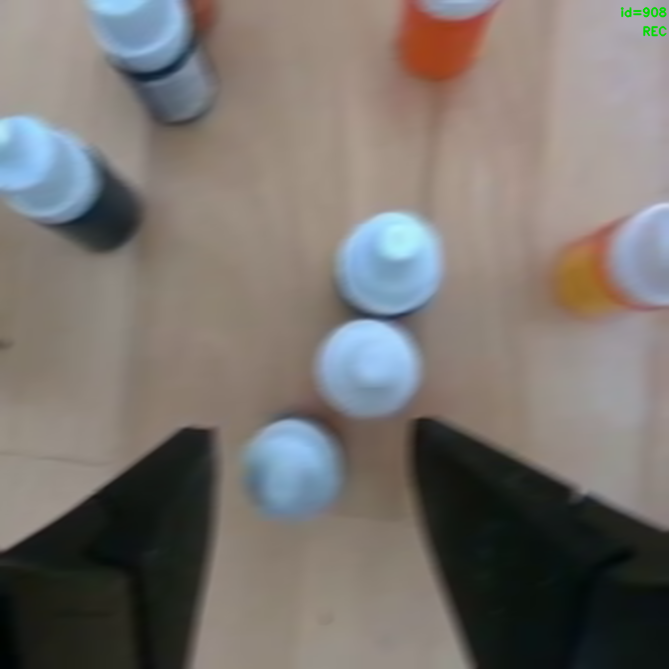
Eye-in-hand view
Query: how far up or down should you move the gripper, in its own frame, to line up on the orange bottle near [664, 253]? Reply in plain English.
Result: To line the gripper up with the orange bottle near [664, 253] in its own frame, it must move 3.5cm up.
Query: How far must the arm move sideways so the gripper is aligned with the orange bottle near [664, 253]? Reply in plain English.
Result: Measured left/right from the fingertips, the orange bottle near [664, 253] sits 5.3cm right.
